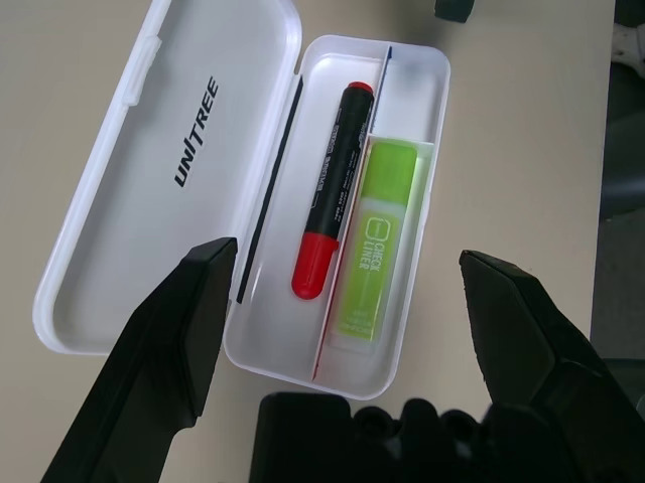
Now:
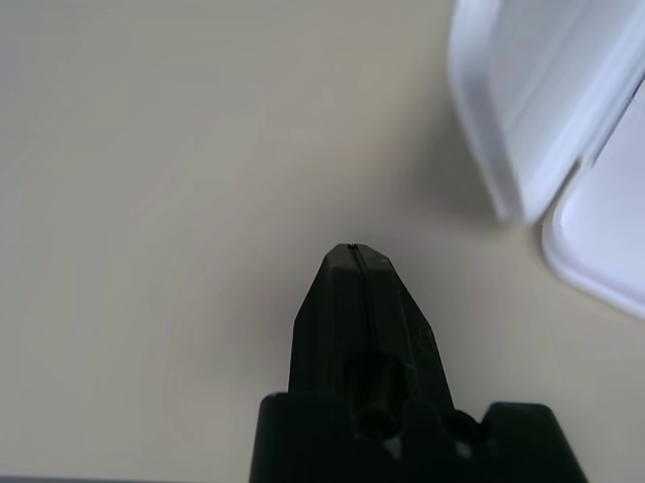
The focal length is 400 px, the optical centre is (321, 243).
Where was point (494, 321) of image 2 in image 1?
[217, 421]
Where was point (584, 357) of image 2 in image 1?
hidden
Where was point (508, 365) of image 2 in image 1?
[231, 448]
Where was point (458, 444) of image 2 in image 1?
on the gripper
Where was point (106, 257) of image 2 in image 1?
out of view
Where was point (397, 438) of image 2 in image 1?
on the gripper
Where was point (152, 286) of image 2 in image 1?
out of view
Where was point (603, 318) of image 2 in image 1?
hidden
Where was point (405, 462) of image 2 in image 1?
on the gripper
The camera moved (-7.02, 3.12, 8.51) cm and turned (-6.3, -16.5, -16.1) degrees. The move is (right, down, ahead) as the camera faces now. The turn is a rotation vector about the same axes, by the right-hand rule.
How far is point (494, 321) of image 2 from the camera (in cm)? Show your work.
In image 1: (217, 421)
Lens distortion: small
With the camera's turn undone = (217, 421) rotated by (6.3, 16.5, 16.1) degrees = (299, 347)
Disparity in x = 299 − 494 = -195 px
Pixels from centre = 299 − 321 = -22 px
Depth = (focal length × move right − pixels from centre × move ahead) / disparity = (400 × (-7.02) − (-22) × 8.51) / (-195) = (-2808 − (-187.22)) / (-195) = -2620.78 / (-195) = 13.4 cm
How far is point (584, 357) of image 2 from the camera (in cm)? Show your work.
In image 1: hidden, so can't triangulate
Depth by eye ≈ 12.2 cm
